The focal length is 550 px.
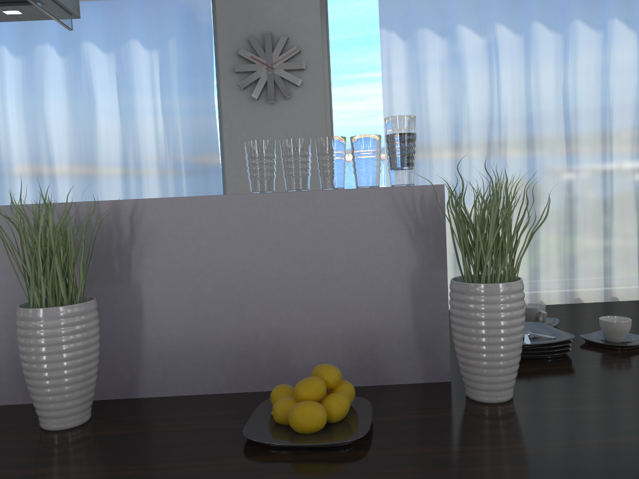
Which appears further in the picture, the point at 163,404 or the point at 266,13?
the point at 266,13

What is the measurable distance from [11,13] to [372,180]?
1652mm

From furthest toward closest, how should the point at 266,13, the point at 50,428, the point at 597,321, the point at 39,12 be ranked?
the point at 266,13 → the point at 39,12 → the point at 597,321 → the point at 50,428

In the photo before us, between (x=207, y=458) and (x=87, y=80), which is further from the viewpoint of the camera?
(x=87, y=80)

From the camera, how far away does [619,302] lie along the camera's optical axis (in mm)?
2040

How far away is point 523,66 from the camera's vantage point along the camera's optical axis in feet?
13.4

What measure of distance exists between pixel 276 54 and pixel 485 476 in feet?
11.8

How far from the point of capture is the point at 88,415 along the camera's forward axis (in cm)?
112

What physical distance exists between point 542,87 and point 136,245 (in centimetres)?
378

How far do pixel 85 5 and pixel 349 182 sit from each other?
236 cm

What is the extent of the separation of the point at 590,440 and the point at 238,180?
3.40 metres

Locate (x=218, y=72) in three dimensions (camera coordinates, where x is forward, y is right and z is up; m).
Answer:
(4.27, -0.78, 1.29)

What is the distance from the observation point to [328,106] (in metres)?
4.30

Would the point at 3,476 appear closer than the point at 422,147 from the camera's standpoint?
Yes

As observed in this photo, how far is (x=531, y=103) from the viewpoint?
13.7 ft

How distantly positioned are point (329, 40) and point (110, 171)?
195 cm

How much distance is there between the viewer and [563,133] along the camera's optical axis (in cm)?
413

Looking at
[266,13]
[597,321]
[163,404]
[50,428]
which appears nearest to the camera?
[50,428]

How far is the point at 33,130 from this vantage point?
13.4 feet

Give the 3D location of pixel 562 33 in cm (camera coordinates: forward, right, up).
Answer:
(409, 179, 152)

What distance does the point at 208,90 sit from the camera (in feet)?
13.4

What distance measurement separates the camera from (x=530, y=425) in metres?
0.99

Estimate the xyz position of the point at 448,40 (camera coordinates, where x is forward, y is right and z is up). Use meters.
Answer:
(4.08, 0.95, 1.47)
